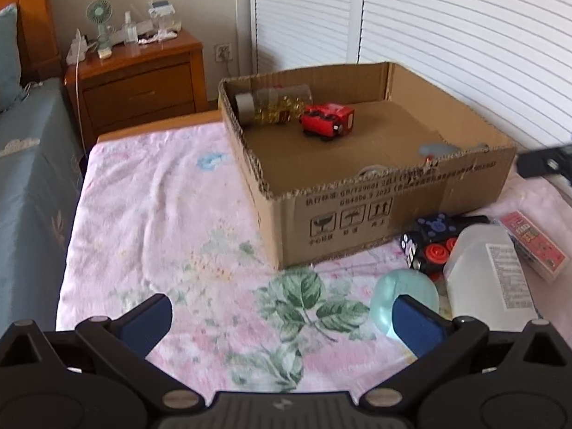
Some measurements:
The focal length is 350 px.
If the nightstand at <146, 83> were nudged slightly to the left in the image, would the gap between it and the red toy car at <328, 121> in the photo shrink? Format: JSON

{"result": "no"}

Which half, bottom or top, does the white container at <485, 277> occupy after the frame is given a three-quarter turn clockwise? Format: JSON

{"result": "top"}

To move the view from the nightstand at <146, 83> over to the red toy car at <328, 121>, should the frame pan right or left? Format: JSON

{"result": "right"}

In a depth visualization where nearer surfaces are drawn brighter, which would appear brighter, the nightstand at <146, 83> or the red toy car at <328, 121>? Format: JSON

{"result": "the red toy car"}

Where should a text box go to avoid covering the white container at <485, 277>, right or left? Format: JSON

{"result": "left"}

